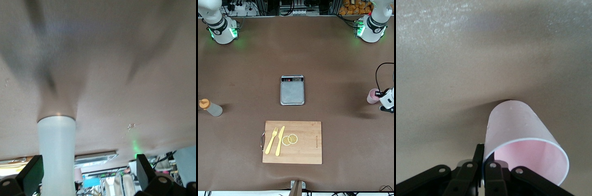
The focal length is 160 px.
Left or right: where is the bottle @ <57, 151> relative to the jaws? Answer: left
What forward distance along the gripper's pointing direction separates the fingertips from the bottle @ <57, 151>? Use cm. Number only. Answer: 9
